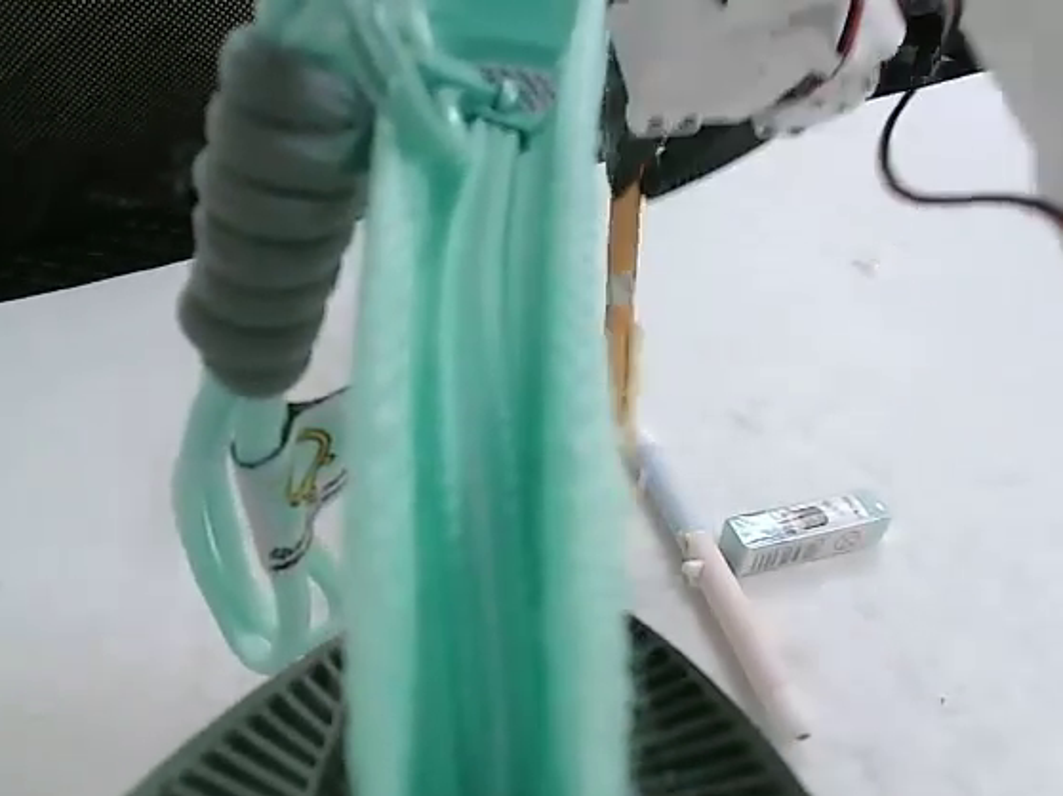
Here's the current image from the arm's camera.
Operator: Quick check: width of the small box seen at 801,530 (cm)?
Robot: about 2.1 centimeters
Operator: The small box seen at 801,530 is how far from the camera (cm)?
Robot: about 30.7 centimeters
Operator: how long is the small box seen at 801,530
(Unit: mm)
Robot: about 60 millimeters
